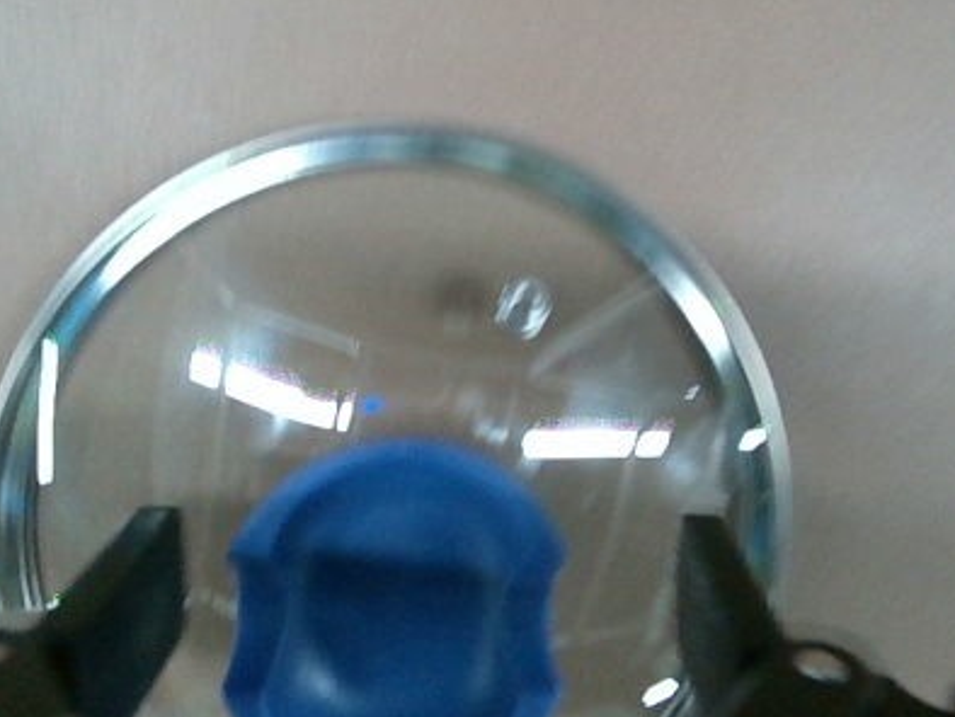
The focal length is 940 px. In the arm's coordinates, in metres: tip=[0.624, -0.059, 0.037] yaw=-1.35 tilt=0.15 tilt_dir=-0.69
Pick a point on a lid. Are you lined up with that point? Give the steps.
Lid: at (430, 393)
Going straight down, the gripper lands at: (430, 578)
Gap right in the picture ≈ 0.003 m
Gap up in the picture ≈ 0.025 m
Picture right, in the arm's axes = (cos(yaw), sin(yaw)) = (cos(-1.35), sin(-1.35)) = (0.219, -0.976)
Picture up, in the arm's axes = (-sin(yaw), cos(yaw)) = (0.976, 0.219)
Move = gap right * picture right + gap up * picture up = 0.003 * (0.219, -0.976) + 0.025 * (0.976, 0.219) = (0.025, 0.003) m
Target = tip + move = (0.624, -0.059) + (0.025, 0.003) = (0.649, -0.056) m
Distance to move = sqrt(0.025^2 + 0.003^2) = 0.025 m
Lined up (within 0.02 m)? 0.025 >= 0.02, so no
